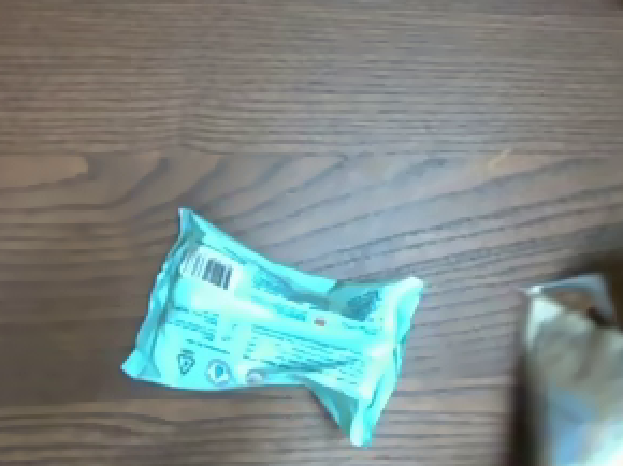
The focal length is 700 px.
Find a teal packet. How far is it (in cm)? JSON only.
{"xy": [254, 325], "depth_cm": 32.8}
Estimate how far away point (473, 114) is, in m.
0.385
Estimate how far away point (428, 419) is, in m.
0.369
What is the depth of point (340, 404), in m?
0.330
